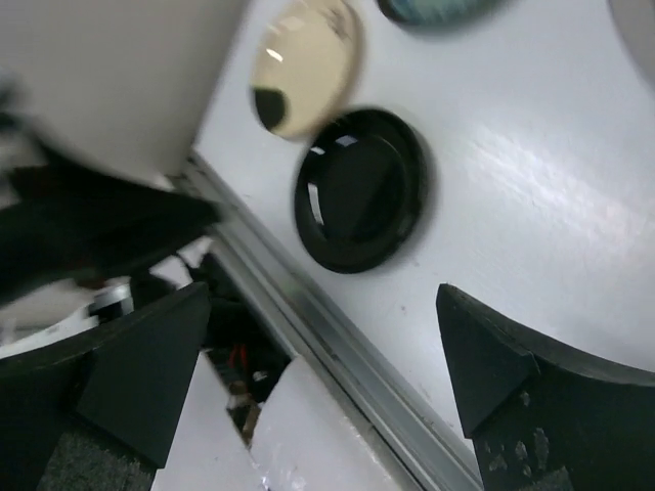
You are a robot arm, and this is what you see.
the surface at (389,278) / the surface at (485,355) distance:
24.6 cm
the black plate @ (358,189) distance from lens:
36.9 cm
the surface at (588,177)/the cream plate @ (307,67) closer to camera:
the surface at (588,177)
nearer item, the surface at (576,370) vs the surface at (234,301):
the surface at (576,370)
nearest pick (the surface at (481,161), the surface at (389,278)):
the surface at (481,161)
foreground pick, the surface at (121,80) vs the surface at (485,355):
the surface at (485,355)
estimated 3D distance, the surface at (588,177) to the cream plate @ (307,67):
30.4 cm
